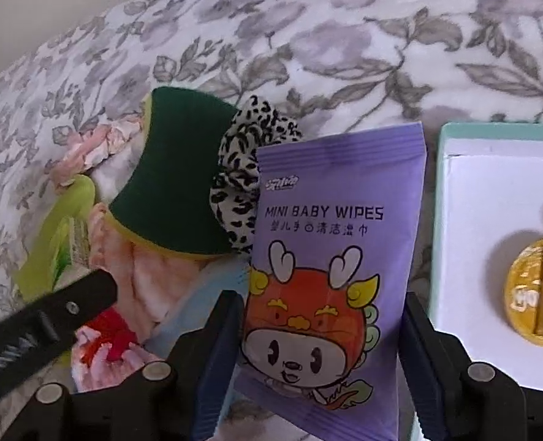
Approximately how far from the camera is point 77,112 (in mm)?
377

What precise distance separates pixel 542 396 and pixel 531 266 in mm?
102

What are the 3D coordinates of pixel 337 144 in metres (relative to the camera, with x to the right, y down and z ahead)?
(0.020, -0.023, 0.114)

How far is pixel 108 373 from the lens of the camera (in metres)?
0.167

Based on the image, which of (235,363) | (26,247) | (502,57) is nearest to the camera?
(235,363)

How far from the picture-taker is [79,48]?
0.450 m

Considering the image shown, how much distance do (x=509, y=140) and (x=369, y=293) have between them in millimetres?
141

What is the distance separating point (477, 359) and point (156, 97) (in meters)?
0.227

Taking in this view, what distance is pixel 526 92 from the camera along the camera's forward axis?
190 millimetres

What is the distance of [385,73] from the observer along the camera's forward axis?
0.771 ft

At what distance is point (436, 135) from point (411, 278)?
0.088 m

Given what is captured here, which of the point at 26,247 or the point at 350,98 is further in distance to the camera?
the point at 26,247

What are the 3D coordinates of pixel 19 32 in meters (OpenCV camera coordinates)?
(-0.493, -0.342, 0.533)

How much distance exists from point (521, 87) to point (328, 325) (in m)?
0.204

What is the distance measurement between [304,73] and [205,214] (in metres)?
0.133

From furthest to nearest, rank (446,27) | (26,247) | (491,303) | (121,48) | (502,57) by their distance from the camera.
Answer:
(121,48), (26,247), (446,27), (502,57), (491,303)

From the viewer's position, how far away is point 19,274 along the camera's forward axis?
302 mm

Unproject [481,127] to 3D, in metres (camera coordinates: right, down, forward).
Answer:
(0.108, -0.048, 0.169)

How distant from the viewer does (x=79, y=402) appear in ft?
0.236

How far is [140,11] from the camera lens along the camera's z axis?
41.4 centimetres

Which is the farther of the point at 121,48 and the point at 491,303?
the point at 121,48

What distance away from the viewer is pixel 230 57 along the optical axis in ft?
0.985
